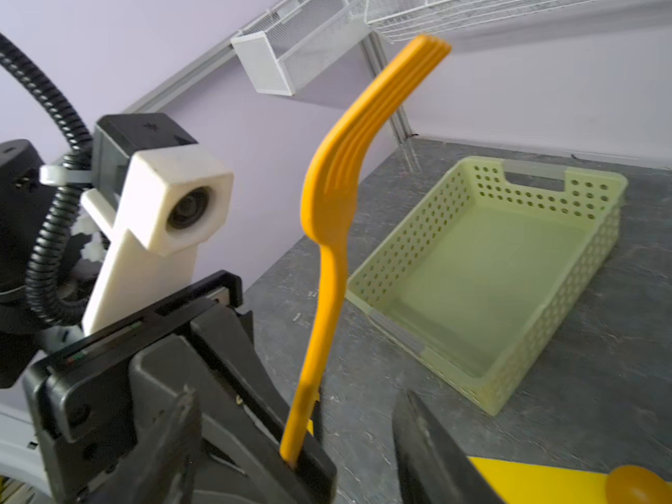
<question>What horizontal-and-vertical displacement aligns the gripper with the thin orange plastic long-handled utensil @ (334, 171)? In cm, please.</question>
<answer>1.0 to the right / 6.0 up</answer>
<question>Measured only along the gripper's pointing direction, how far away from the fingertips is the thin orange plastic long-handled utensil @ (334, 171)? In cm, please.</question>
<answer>1.1</answer>
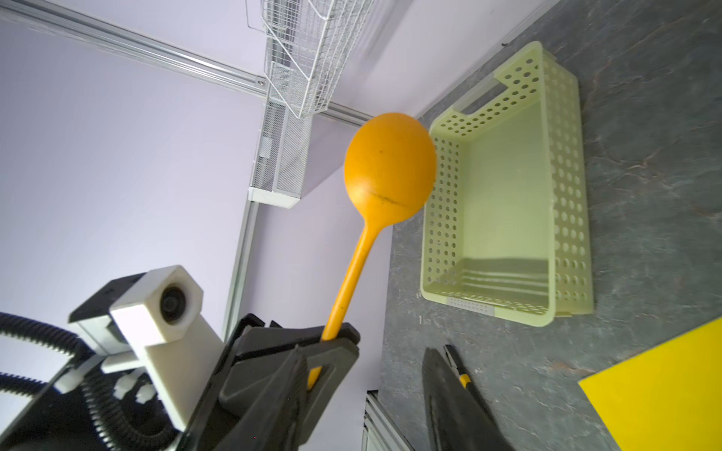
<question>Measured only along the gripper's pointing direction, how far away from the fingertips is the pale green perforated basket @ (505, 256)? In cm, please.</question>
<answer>24.8</answer>
